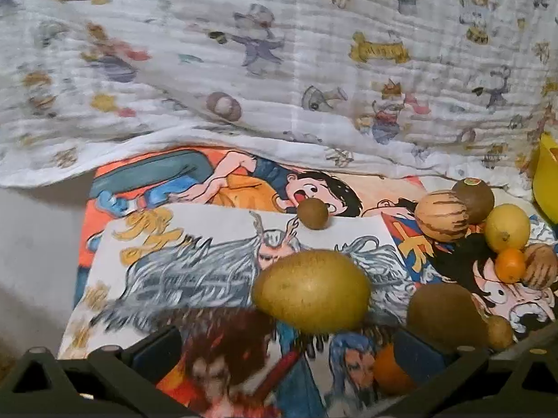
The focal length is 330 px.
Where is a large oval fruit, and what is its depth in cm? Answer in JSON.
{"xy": [312, 297], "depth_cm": 19.1}
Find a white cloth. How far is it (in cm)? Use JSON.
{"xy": [285, 48], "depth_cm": 27.8}
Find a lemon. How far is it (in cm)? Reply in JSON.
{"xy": [507, 227], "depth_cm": 28.1}
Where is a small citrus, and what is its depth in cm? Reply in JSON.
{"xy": [510, 265], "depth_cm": 26.8}
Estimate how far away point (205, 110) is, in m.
0.31
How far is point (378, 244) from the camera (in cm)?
29.4
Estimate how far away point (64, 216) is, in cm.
38.2
